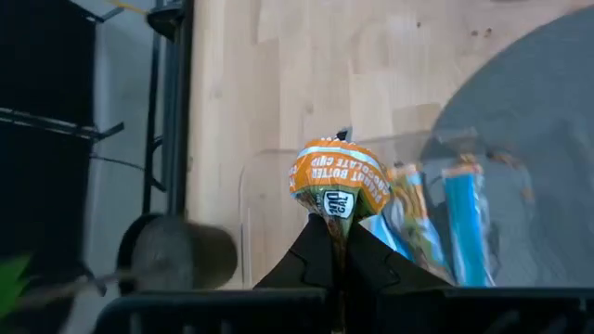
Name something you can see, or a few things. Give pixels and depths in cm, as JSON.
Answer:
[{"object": "orange-wrapped granola bar", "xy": [336, 178], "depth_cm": 9.1}]

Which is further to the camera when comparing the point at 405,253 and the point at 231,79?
the point at 231,79

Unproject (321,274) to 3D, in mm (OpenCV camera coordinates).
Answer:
(5, 22, 64)

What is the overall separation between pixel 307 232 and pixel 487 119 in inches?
10.98

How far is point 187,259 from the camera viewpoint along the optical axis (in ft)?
1.054

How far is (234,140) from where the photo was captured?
42.3 centimetres

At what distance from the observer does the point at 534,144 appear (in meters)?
0.271

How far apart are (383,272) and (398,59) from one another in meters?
0.323

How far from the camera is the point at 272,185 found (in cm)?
38.8

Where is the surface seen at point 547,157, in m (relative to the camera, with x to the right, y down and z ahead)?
(0.221, -0.012, 0.265)

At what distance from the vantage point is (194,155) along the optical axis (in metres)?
0.452

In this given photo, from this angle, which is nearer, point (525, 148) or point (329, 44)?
point (525, 148)

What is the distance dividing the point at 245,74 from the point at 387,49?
0.198 metres

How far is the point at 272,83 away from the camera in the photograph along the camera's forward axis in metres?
0.408

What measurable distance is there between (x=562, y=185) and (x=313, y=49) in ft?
0.982

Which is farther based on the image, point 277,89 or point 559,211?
point 277,89

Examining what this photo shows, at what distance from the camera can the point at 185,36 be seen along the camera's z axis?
1.559ft

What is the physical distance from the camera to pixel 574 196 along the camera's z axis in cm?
25.4
